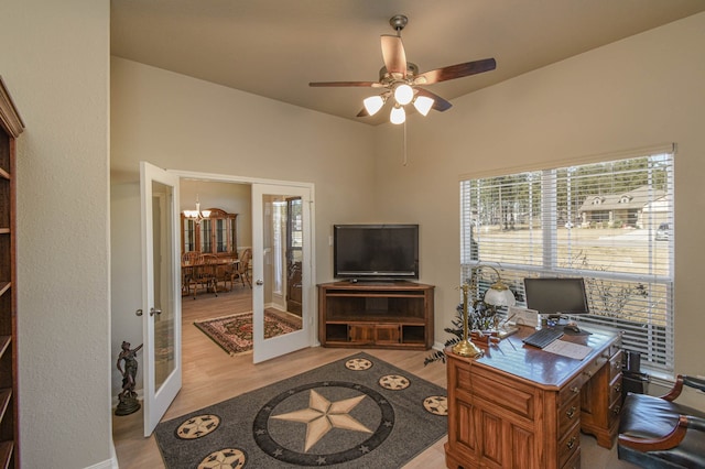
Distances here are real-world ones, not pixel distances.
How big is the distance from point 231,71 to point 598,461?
14.5 feet

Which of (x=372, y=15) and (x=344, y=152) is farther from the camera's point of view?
(x=344, y=152)

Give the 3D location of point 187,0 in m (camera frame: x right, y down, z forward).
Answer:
(-1.14, -1.62, 2.17)

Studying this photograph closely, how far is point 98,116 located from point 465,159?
3.47m

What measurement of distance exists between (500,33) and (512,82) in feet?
3.07

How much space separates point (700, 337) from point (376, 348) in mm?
2977

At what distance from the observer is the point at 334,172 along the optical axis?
4520mm

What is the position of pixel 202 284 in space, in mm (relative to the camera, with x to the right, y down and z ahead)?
(-3744, 1248, 7828)

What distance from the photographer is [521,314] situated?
2518mm

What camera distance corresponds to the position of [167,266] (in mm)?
3010

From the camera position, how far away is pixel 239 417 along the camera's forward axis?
2.66 metres

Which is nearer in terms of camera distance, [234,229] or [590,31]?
[590,31]

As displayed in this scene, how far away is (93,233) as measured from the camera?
2006mm

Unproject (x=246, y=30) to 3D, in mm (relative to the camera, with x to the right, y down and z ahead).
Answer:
(-847, -1629, 2506)

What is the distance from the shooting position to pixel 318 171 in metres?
4.36

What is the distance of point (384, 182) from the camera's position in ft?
15.9

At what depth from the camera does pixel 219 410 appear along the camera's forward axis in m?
2.79

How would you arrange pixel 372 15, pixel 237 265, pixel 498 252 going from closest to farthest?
pixel 372 15
pixel 498 252
pixel 237 265

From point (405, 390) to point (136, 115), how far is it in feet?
12.1

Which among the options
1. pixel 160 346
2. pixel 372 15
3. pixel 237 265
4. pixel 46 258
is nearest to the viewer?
pixel 46 258

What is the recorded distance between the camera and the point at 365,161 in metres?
4.88

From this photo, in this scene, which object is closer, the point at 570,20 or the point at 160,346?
the point at 570,20

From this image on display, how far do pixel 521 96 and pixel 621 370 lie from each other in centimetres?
266
